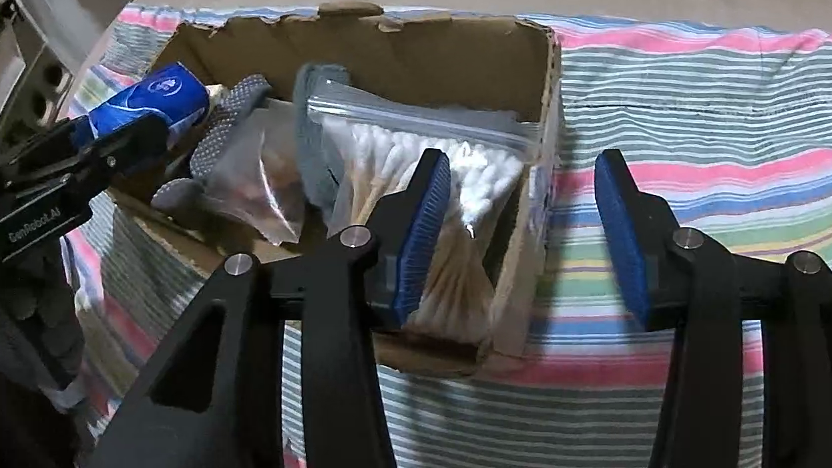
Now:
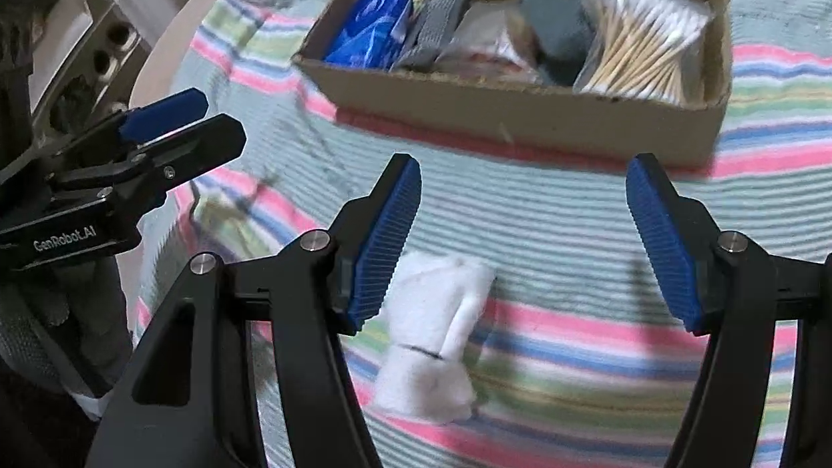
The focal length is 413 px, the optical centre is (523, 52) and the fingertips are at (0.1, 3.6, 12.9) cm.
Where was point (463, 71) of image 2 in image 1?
[224, 210]
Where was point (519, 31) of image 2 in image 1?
[281, 163]
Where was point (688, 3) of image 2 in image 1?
[481, 136]
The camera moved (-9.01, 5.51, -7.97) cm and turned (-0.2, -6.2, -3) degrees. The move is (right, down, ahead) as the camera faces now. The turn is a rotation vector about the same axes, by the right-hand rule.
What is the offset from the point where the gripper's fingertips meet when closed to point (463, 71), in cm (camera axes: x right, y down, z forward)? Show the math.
In image 1: (224, 210)
Lens distortion: too large to triangulate
Estimated depth ≈ 23.7 cm
Right of the camera = (x - centre x) * depth / focal length = (463 - 523) * 23.7 / 413 = -3.4 cm
Down from the camera = (y - centre y) * depth / focal length = (71 - 52) * 23.7 / 413 = 1.1 cm
From the fingertips = (right, down, depth) - fingertips = (-3.4, 1.1, 23.7) - (0.1, 3.6, 12.9) = (-3.5, -2.5, 10.8) cm
Between the fingers? no
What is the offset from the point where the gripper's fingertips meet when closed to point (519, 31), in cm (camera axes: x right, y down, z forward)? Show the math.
In image 1: (281, 163)
Lens distortion: too large to triangulate
Estimated depth ≈ 23.9 cm
Right of the camera = (x - centre x) * depth / focal length = (519 - 523) * 23.9 / 413 = -0.2 cm
Down from the camera = (y - centre y) * depth / focal length = (31 - 52) * 23.9 / 413 = -1.2 cm
From the fingertips = (right, down, depth) - fingertips = (-0.2, -1.2, 23.9) - (0.1, 3.6, 12.9) = (-0.3, -4.8, 11.0) cm
Between the fingers? no
